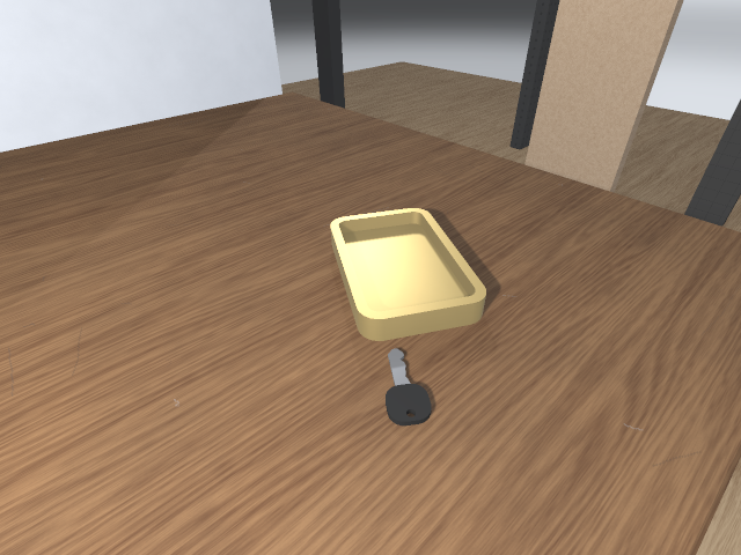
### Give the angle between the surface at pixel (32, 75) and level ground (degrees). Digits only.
90

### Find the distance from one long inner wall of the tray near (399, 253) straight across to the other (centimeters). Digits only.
6.0

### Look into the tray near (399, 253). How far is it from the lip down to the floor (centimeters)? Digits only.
1.0

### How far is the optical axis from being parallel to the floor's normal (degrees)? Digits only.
53

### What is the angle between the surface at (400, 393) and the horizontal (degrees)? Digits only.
0

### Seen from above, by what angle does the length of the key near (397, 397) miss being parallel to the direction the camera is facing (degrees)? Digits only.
7

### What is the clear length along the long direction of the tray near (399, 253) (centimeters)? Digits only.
9.8

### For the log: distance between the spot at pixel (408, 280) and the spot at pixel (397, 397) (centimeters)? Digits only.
8.3

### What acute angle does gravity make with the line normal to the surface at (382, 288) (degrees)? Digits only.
0

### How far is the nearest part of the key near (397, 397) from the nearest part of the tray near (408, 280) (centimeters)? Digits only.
0.9

